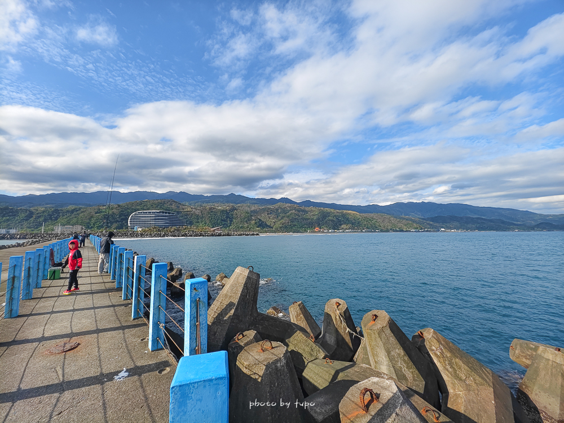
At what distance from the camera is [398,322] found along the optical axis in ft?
46.2

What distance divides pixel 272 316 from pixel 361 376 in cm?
275

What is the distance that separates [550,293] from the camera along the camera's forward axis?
2148cm

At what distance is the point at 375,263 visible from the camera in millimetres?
36719

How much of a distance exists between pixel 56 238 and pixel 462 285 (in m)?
74.1

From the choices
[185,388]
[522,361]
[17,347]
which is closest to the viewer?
[185,388]

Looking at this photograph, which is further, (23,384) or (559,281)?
(559,281)

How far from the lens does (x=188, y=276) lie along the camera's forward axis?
57.0 ft

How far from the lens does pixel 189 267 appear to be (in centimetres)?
3155

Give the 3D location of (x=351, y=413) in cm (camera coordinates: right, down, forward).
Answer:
(87, 255, 325)

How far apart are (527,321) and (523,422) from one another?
13.8 metres

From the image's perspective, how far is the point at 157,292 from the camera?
484cm

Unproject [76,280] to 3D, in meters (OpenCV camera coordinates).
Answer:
(-7.28, 2.43, 9.10)

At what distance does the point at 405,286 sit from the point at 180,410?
24722mm

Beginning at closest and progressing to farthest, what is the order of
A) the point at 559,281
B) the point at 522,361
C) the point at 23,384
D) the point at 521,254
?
the point at 23,384, the point at 522,361, the point at 559,281, the point at 521,254

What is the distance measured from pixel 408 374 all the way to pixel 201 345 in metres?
4.83

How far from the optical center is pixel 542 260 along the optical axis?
142 ft

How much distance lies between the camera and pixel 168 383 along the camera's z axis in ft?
12.1

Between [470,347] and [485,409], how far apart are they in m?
8.80

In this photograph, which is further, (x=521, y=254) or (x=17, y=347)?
(x=521, y=254)

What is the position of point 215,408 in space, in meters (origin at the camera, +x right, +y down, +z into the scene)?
(-0.47, 1.38, 1.80)

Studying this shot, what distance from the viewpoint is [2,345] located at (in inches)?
192

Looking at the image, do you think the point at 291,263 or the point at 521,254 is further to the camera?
the point at 521,254
